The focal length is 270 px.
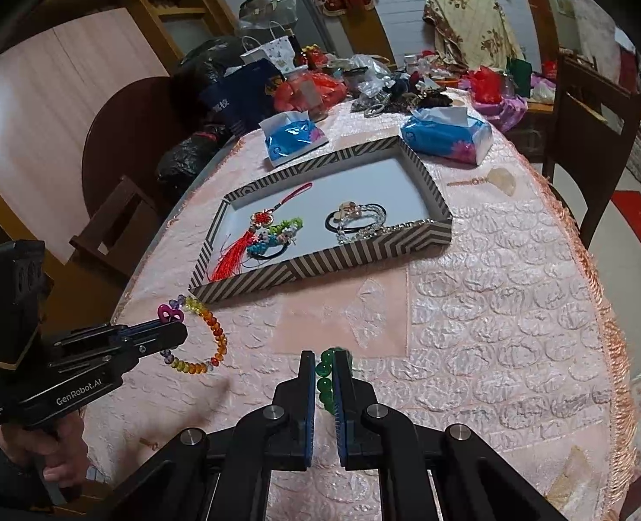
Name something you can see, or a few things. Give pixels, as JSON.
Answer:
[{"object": "green bead bracelet", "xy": [324, 373]}]

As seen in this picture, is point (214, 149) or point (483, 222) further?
point (214, 149)

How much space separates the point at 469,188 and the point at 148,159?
1.321 meters

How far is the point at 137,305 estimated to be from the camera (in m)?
0.427

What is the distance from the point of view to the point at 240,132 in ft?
2.955

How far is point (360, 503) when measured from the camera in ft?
0.445

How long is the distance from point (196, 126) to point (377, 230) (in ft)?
4.751

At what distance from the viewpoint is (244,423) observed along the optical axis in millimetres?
66

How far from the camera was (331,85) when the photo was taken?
667 millimetres

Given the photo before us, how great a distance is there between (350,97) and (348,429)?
0.962 meters

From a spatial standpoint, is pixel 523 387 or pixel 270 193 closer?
pixel 523 387

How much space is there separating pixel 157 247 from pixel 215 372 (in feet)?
1.403

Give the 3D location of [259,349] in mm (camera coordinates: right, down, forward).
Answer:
(-65, 93, 265)

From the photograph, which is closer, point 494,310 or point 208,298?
point 494,310

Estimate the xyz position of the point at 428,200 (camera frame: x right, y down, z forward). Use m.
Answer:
(0.135, -0.078, 0.312)

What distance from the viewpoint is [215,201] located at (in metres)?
0.569

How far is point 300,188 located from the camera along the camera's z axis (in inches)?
17.51

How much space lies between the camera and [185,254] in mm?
467
